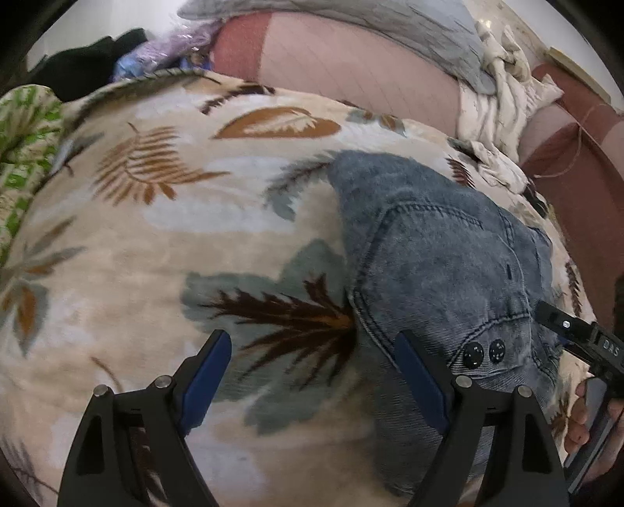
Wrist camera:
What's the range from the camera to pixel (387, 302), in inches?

4.8 inches

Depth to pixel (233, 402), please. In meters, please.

0.113 meters

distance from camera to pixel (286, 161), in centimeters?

22.9 centimeters

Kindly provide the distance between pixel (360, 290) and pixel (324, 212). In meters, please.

0.090 meters

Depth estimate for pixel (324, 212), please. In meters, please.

0.202 meters

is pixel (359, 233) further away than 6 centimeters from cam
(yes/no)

yes

